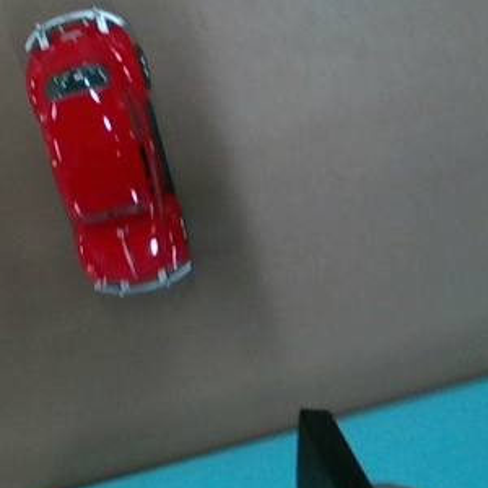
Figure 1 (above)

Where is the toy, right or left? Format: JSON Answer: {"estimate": "left"}
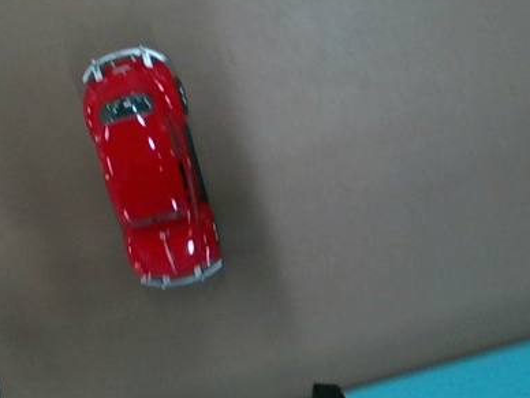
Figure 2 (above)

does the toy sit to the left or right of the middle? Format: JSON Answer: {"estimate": "left"}
